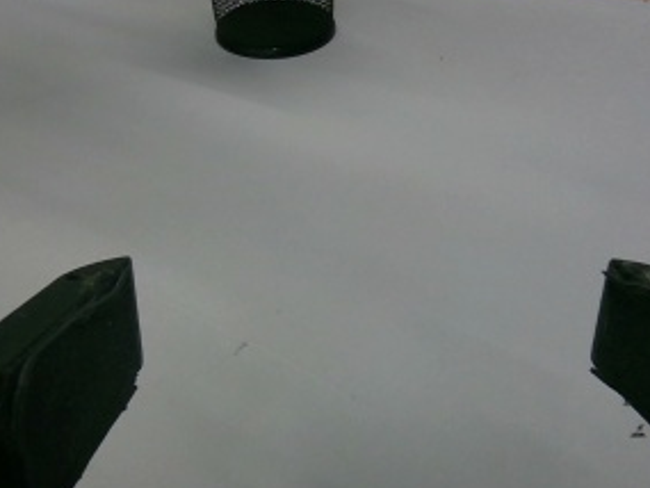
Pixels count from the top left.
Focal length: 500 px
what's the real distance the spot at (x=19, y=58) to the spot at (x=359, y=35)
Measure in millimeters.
Somewhere around 227 mm.
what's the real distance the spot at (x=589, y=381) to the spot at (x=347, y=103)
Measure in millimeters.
Somewhere around 186 mm.
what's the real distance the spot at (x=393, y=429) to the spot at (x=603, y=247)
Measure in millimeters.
Somewhere around 118 mm.
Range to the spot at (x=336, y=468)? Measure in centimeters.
14.3 cm from the camera.
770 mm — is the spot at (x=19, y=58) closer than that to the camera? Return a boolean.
true
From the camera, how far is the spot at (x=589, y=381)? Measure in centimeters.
Roughly 16.0 cm.
